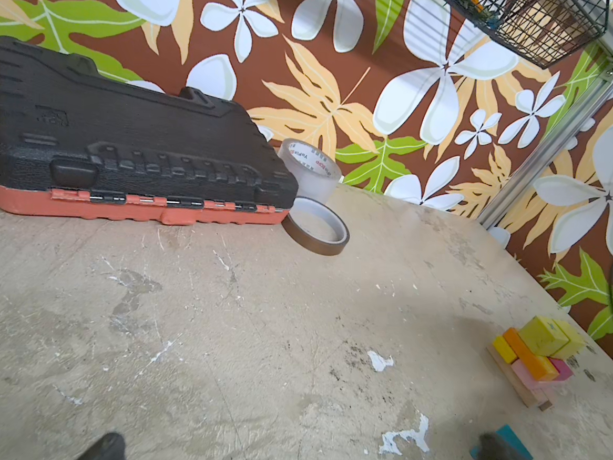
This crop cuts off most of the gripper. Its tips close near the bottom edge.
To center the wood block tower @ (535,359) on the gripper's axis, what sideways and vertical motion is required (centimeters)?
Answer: right: 26.2 / down: 18.1
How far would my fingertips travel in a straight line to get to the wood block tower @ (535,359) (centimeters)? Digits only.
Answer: 39.5
